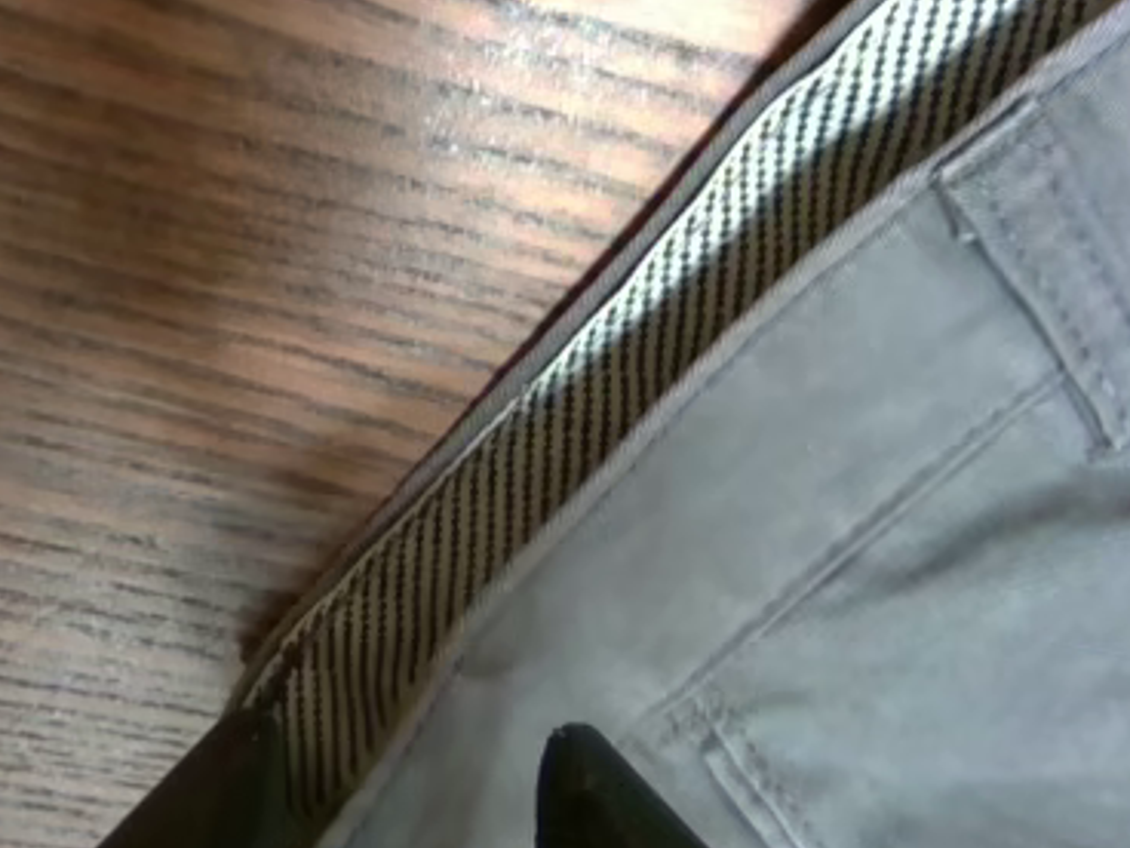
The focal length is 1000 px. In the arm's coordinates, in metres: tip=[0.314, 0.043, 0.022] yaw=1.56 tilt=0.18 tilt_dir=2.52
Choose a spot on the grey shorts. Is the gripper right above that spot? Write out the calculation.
Grey shorts: pixel (950, 594)
Where the gripper would land: (391, 644)
Gap right in the image: about 0.069 m
Gap up in the image: about 0.003 m
Image right, in the arm's axes = (cos(yaw), sin(yaw)) = (cos(1.56), sin(1.56)) = (0.011, 1.000)
Image up, in the arm's axes = (-sin(yaw), cos(yaw)) = (-1.000, 0.011)
Move = gap right * image right + gap up * image up = 0.069 * (0.011, 1.000) + 0.003 * (-1.000, 0.011) = (-0.002, 0.069) m
New position = tip + move = (0.314, 0.043) + (-0.002, 0.069) = (0.312, 0.112) m
Distance to move = sqrt((-0.002)^2 + 0.069^2) = 0.069 m
Lined up (within 0.02 m)? 0.069 >= 0.02, so no
